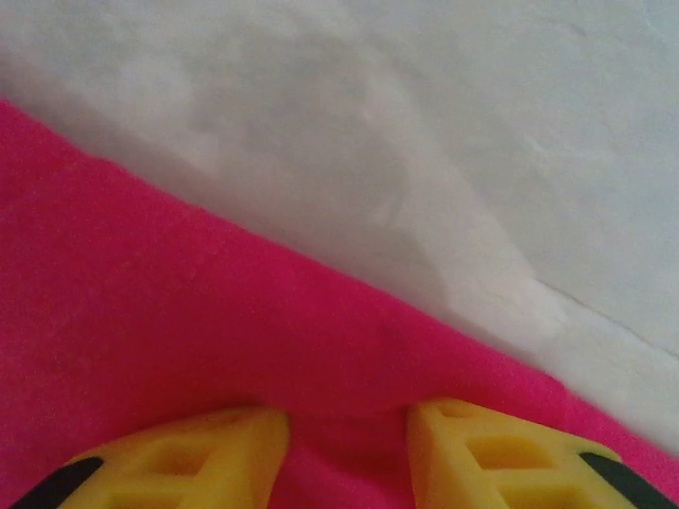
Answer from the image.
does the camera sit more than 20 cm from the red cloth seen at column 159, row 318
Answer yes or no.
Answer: No
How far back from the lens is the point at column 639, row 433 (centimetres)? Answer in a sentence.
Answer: As far as I can tell, the point at column 639, row 433 is 10.6 cm from the camera.
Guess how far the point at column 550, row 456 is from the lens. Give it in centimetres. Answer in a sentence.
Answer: Along the camera's viewing axis, the point at column 550, row 456 is 6.3 cm out.
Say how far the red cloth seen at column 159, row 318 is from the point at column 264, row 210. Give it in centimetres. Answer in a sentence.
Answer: The estimated distance from the point at column 264, row 210 to the red cloth seen at column 159, row 318 is 2.6 cm.
